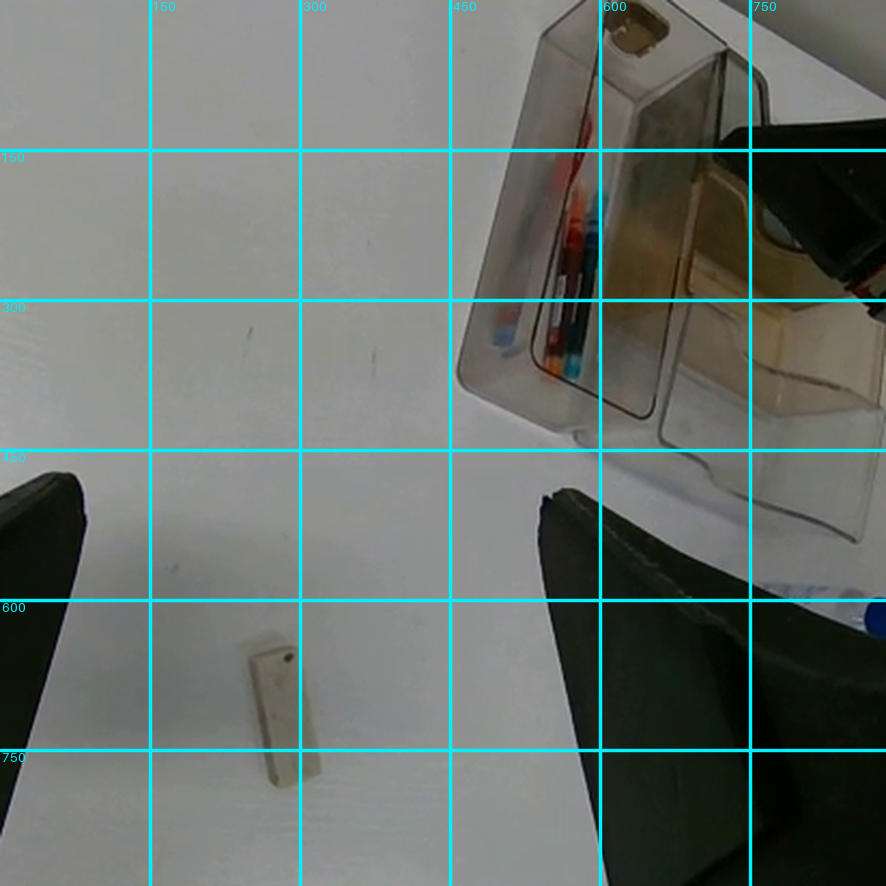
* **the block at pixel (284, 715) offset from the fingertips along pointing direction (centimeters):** 4.2
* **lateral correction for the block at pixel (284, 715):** left
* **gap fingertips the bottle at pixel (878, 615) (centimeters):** 37.8
